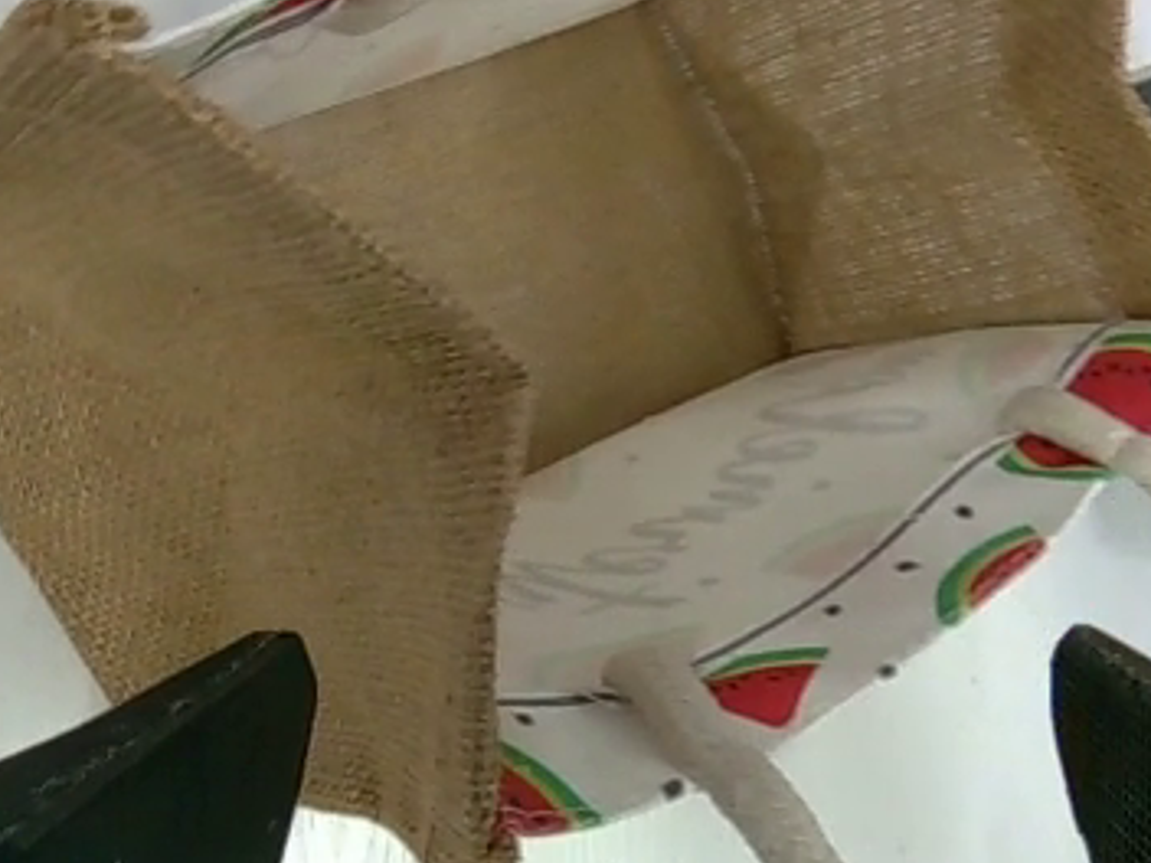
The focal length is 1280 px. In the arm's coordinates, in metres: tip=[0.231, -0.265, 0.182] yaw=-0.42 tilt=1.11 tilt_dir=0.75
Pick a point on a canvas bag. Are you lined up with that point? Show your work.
Canvas bag: pixel (577, 269)
Going straight down, the gripper lands at: (204, 642)
Gap right in the image ~ 0.090 m
Gap up in the image ~ 0.097 m
Image right, in the arm's axes = (cos(yaw), sin(yaw)) = (cos(-0.42), sin(-0.42)) = (0.913, -0.408)
Image up, in the arm's axes = (-sin(yaw), cos(yaw)) = (0.408, 0.913)
Move = gap right * image right + gap up * image up = 0.090 * (0.913, -0.408) + 0.097 * (0.408, 0.913) = (0.122, 0.052) m
Target = tip + move = (0.231, -0.265) + (0.122, 0.052) = (0.353, -0.213) m
Length of the move = sqrt(0.122**2 + 0.052**2) = 0.133 m
Lined up (within 0.02 m)? 0.133 >= 0.02, so no
